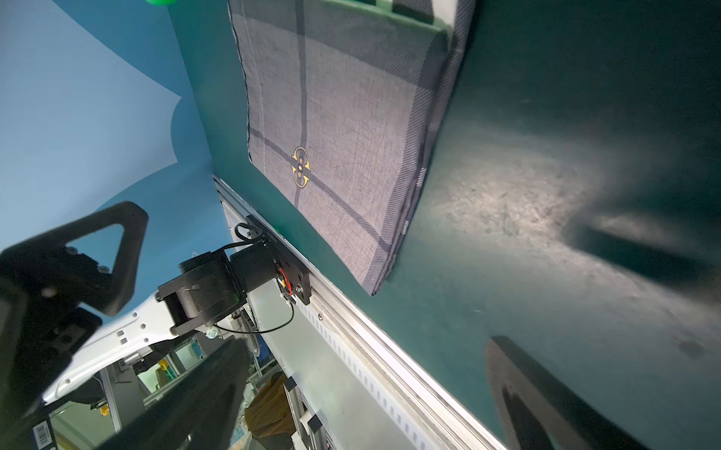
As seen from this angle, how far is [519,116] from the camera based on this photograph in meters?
0.109

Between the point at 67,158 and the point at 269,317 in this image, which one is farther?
the point at 269,317

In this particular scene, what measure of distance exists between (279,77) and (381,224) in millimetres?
156

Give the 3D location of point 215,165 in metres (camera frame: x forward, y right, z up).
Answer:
(0.573, -0.326, 0.110)

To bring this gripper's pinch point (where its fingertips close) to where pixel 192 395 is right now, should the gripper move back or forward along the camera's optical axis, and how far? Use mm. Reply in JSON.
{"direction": "back", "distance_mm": 24}

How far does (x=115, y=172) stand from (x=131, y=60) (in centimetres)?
20.4

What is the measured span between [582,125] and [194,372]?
0.156 m

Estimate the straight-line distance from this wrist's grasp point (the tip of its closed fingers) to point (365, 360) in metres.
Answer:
0.239

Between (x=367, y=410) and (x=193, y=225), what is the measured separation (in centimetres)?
56.7

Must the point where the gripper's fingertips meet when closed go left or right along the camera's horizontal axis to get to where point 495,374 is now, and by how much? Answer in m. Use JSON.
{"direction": "right", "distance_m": 0.046}

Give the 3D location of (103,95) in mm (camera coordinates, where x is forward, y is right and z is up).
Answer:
(454, -460, 205)

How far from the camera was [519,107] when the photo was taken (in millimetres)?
108

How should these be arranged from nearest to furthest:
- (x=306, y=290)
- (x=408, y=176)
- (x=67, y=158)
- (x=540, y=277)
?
(x=540, y=277) < (x=408, y=176) < (x=306, y=290) < (x=67, y=158)

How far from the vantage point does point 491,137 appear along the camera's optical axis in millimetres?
120

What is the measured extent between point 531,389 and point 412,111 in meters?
0.123

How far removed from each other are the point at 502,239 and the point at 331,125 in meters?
0.140

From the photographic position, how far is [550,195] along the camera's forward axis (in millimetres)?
110

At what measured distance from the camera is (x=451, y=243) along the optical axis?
0.156 m

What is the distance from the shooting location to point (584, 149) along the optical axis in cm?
9.7

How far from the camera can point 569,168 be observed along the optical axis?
0.335 ft

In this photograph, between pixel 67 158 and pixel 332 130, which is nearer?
pixel 332 130

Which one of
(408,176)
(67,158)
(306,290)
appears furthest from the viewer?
(67,158)

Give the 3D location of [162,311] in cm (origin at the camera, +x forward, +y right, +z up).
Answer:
(33.5, -26.2, -11.7)

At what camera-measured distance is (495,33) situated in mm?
105

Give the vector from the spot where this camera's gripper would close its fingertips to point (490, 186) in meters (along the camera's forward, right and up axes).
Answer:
(0.032, 0.066, 0.065)

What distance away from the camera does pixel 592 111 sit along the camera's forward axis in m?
0.091

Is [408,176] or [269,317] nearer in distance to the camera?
[408,176]
